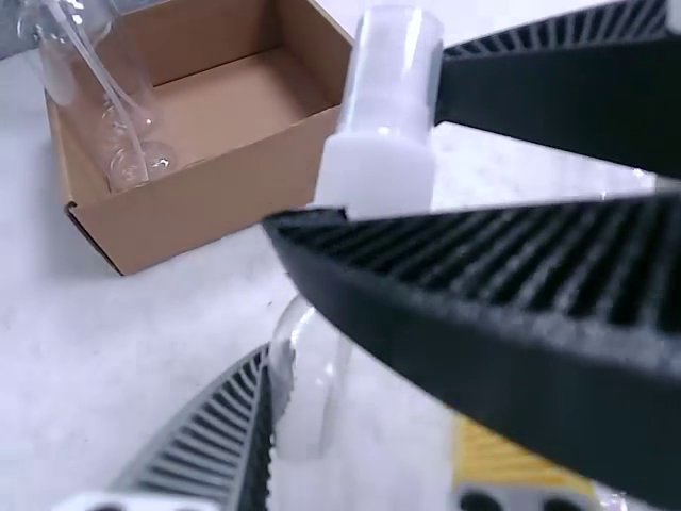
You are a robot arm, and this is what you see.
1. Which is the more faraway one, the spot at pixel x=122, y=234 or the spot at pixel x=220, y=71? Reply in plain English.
I'd go with the spot at pixel x=220, y=71.
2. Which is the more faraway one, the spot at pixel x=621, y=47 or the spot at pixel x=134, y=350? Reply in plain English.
I'd go with the spot at pixel x=134, y=350.
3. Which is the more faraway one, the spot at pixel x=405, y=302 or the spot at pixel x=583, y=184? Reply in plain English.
I'd go with the spot at pixel x=583, y=184.
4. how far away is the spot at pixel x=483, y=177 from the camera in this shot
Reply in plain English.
That's 26.1 cm.
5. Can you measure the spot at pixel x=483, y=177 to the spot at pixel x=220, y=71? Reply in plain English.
Close to 19.9 cm.
